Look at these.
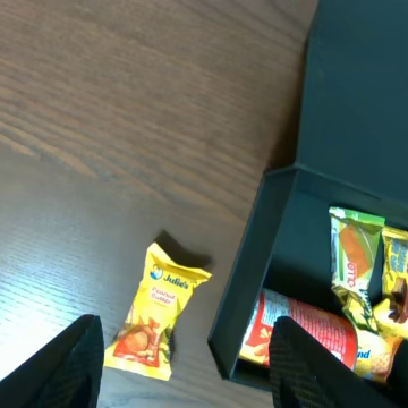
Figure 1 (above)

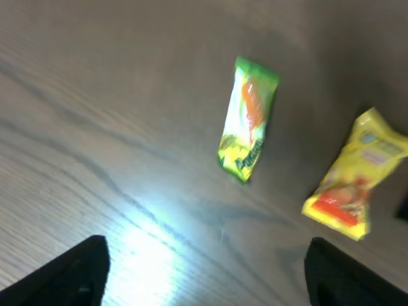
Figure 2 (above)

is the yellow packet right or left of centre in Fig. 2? Right.
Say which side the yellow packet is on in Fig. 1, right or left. Left.
